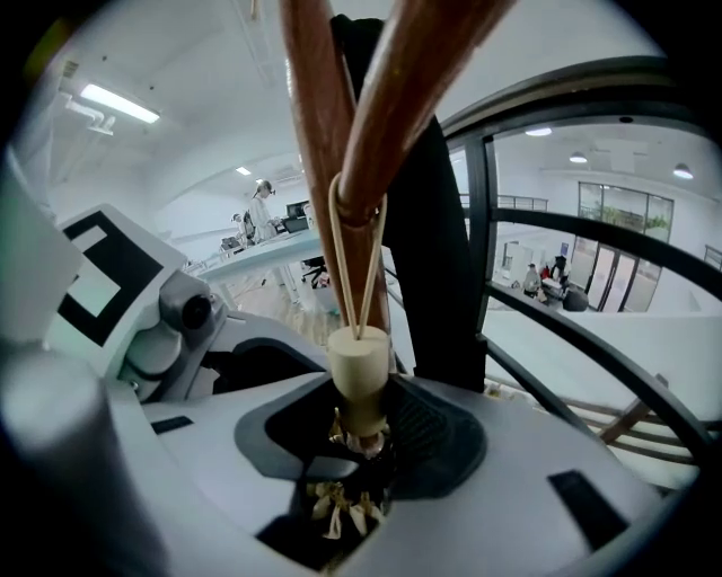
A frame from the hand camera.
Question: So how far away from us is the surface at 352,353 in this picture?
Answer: 8.2 centimetres.

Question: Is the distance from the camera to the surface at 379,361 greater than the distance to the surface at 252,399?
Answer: Yes.

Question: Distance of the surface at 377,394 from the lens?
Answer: 8.8 centimetres.

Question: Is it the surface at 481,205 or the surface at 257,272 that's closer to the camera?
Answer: The surface at 481,205.

